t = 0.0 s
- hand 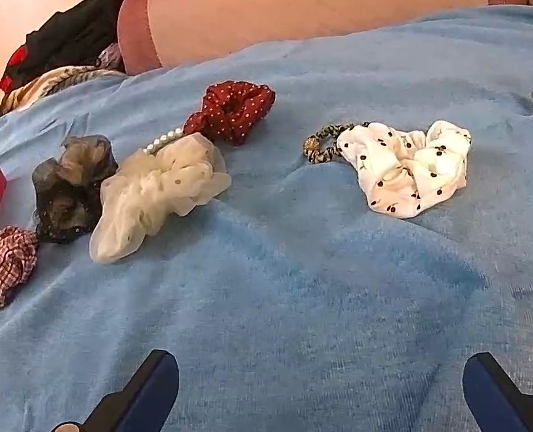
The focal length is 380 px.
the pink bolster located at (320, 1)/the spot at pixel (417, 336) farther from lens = pink bolster located at (320, 1)
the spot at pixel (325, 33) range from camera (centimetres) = 60.1
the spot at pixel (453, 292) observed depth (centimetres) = 16.5
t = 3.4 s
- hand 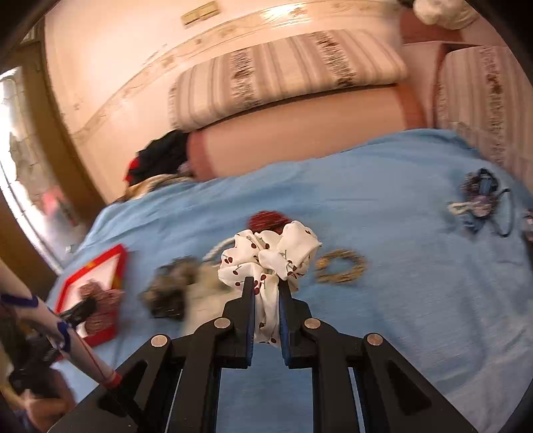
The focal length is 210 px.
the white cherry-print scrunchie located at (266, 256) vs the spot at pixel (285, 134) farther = spot at pixel (285, 134)
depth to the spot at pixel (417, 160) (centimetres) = 33.5
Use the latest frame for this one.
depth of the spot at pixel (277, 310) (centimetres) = 9.1
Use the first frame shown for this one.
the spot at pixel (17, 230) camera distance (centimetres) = 28.6
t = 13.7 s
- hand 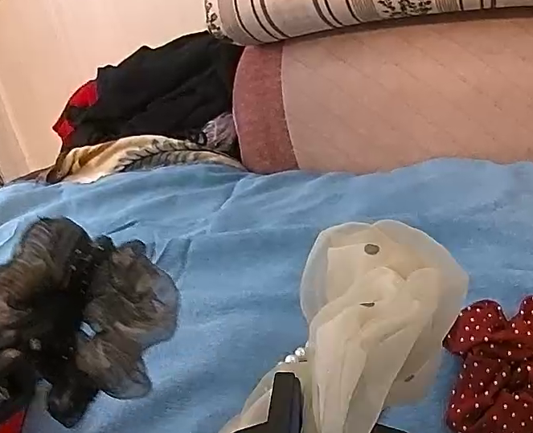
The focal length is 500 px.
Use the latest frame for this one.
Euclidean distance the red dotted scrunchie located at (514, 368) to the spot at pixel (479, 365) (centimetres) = 1.9
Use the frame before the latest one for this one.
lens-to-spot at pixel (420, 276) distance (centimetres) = 17.2
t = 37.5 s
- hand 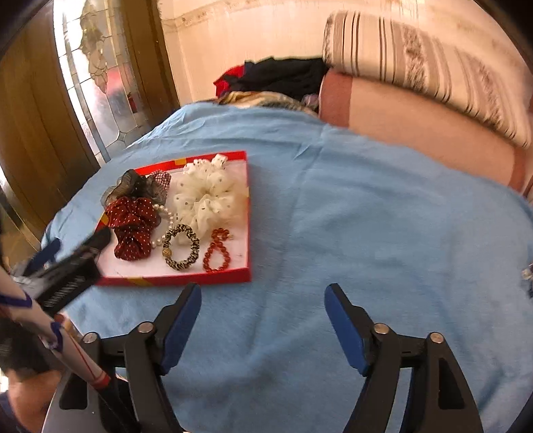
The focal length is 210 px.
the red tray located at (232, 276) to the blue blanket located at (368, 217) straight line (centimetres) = 21.4
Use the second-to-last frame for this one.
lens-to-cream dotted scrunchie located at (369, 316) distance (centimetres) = 11.8
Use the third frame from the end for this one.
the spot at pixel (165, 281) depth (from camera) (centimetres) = 22.1
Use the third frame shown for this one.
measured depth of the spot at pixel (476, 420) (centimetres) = 21.7
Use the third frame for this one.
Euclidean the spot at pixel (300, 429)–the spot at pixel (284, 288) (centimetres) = 29.8
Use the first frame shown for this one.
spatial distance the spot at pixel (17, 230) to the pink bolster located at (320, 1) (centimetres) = 56.8
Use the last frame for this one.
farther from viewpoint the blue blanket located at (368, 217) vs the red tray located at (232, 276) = blue blanket
